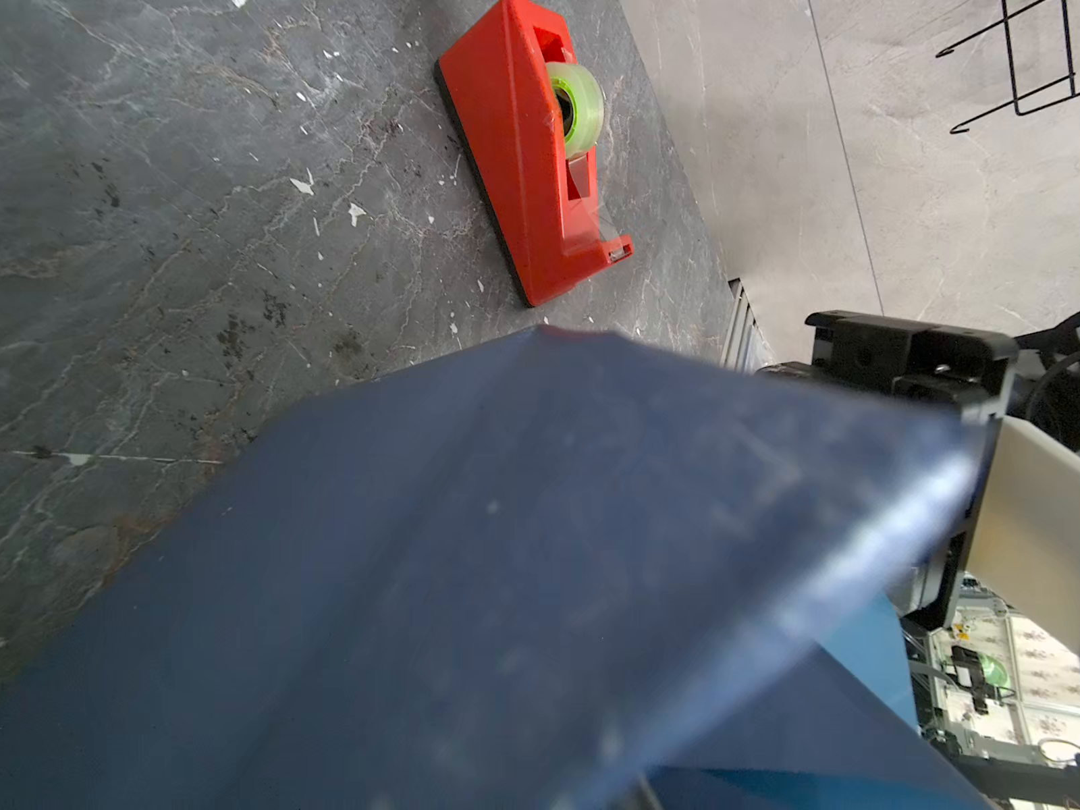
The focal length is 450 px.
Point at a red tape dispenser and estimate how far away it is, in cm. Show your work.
Location: (528, 160)
Endpoints: (477, 169), (603, 121)
Size in pixels = √((603 - 477)² + (169 - 121)²) = 135 px
Real size ≈ 8.2 cm
Distance from the camera = focal length · real size / size in pixels = 450 · 8.2 / 135 = 27.3 cm
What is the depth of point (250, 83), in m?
0.194
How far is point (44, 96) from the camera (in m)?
0.144
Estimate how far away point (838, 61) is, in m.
0.545
